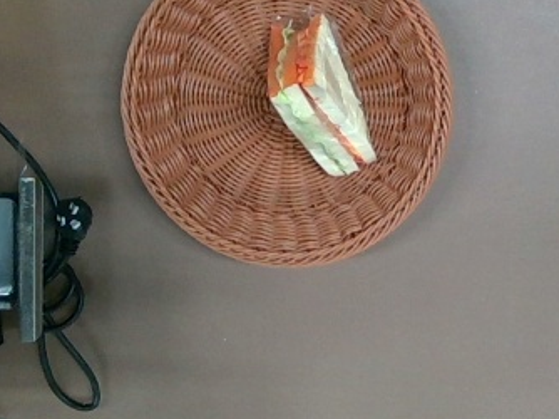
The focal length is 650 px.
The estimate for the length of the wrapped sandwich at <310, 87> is 0.15 m.
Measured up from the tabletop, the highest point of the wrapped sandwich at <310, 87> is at 0.13 m.
